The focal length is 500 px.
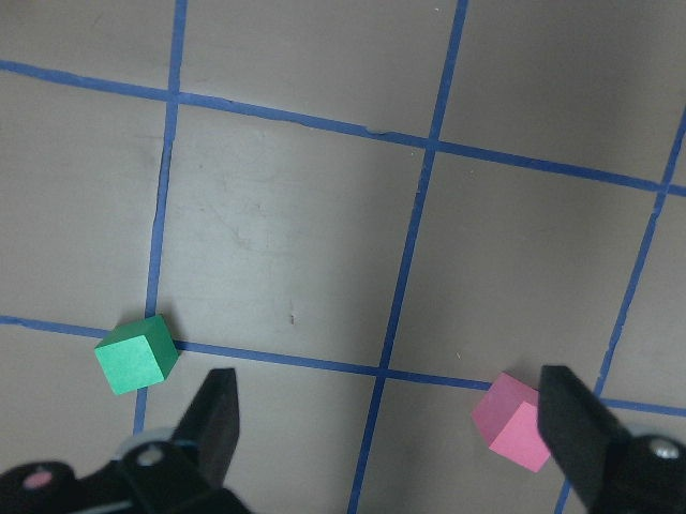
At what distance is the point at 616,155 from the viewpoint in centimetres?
48.6

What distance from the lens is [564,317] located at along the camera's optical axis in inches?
20.63

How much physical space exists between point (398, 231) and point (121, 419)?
0.34 meters

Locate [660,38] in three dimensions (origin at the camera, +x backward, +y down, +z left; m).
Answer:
(-0.462, -0.202, -0.287)

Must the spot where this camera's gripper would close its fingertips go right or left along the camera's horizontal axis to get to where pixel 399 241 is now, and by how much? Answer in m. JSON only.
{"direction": "right", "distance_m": 0.035}

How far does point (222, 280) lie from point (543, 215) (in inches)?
12.70

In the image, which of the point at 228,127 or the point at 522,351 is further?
the point at 522,351

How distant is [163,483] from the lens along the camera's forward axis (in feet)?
0.30

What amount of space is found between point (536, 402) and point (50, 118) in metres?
0.52

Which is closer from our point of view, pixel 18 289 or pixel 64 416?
pixel 18 289

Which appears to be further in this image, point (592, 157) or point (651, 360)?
point (651, 360)

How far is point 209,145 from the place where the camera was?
1.502 ft

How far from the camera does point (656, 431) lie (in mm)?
567

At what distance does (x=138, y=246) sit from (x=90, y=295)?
0.07 meters

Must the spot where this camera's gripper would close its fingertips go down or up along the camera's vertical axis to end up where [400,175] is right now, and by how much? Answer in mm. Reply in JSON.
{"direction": "up", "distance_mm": 115}

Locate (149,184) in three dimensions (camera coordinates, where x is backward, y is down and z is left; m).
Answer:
(-0.462, -0.065, 0.186)

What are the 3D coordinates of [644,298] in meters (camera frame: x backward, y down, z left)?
(-0.525, 0.045, -0.308)

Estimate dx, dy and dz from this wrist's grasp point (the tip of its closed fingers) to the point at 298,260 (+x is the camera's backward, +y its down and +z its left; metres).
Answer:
(-0.331, -0.034, 0.063)

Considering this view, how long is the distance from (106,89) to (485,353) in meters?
0.44

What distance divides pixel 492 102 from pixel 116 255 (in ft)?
1.25

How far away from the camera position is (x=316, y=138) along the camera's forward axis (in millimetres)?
463

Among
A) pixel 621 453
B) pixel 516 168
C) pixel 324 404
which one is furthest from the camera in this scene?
pixel 324 404

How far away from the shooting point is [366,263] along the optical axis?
0.49 m

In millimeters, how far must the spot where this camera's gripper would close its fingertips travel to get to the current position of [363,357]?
366

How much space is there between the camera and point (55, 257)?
472 millimetres

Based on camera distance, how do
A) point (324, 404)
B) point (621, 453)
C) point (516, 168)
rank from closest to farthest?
point (621, 453) → point (516, 168) → point (324, 404)

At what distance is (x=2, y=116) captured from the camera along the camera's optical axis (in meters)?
0.44
